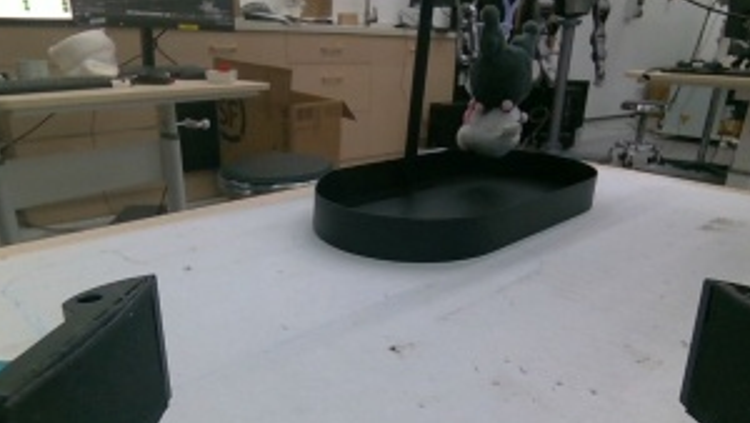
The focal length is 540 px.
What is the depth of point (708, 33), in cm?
346.4
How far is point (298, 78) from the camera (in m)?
2.679
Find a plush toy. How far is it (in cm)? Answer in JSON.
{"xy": [501, 73], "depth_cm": 49.4}
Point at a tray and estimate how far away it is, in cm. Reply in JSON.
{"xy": [438, 206], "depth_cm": 47.8}
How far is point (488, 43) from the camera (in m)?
0.485
